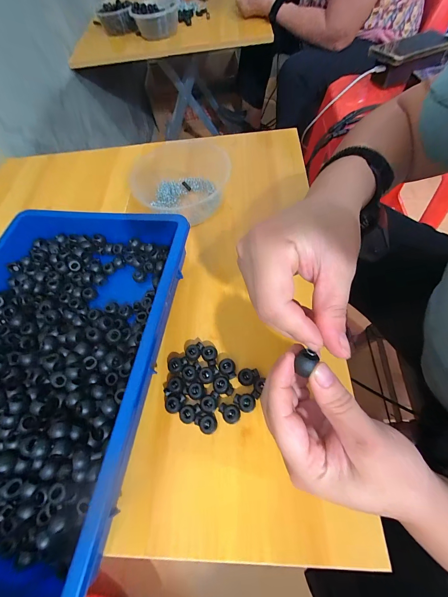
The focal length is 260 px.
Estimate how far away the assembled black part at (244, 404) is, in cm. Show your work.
Edge pixels: (233, 402), (255, 402)
Real span ≈ 2.3 cm
Span in pixels = 255 - 233 = 22 px
Depth = focal length * real span / span in pixels = 260 * 2.3 / 22 = 27.2 cm
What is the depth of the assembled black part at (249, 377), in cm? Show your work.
Edge pixels: (237, 376), (259, 376)
Real span ≈ 2.3 cm
Span in pixels = 259 - 237 = 22 px
Depth = focal length * real span / span in pixels = 260 * 2.3 / 22 = 27.2 cm
